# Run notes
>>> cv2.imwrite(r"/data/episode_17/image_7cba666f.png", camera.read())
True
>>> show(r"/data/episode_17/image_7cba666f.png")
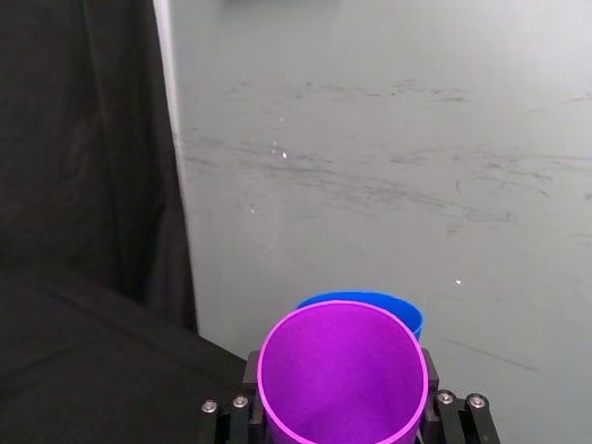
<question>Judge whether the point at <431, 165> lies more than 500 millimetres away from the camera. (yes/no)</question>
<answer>Yes</answer>
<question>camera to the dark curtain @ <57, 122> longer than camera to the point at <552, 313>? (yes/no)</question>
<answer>Yes</answer>
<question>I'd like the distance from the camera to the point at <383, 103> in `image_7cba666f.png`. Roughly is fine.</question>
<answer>About 619 millimetres from the camera.</answer>
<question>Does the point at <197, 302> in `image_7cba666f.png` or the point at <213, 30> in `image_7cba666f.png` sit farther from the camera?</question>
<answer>The point at <197, 302> in `image_7cba666f.png`, by depth.</answer>
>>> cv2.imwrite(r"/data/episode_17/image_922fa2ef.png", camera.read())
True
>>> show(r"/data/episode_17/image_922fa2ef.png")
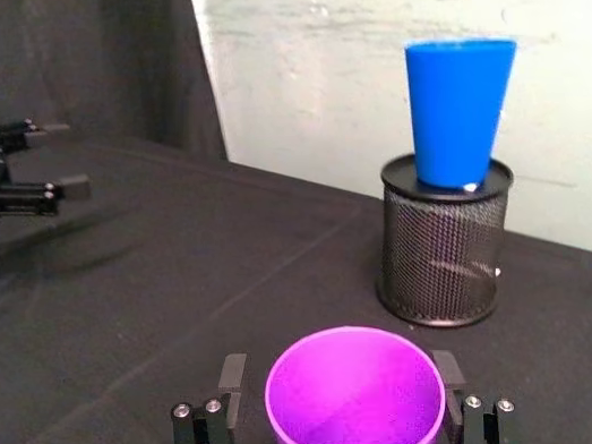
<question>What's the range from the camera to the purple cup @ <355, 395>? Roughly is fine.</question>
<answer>It's roughly 194 millimetres from the lens.</answer>
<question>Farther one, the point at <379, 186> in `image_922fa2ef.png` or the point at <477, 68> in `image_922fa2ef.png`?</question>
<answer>The point at <379, 186> in `image_922fa2ef.png`, by depth.</answer>
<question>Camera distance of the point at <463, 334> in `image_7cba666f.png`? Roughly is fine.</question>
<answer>Estimated at 609 millimetres.</answer>
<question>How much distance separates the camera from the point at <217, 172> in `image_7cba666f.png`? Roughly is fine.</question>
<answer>Looks like 908 millimetres.</answer>
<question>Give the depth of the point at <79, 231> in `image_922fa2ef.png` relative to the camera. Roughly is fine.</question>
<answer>I'd say 487 millimetres.</answer>
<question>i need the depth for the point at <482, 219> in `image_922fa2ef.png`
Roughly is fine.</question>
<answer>268 millimetres from the camera.</answer>
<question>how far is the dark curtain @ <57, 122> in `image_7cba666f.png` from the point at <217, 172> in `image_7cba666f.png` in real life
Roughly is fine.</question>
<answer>About 297 millimetres, straight-line.</answer>
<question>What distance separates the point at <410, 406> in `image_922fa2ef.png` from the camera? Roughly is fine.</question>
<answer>Its depth is about 178 millimetres.</answer>
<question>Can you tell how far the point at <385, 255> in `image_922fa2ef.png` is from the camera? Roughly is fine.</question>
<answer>Maybe 321 millimetres.</answer>
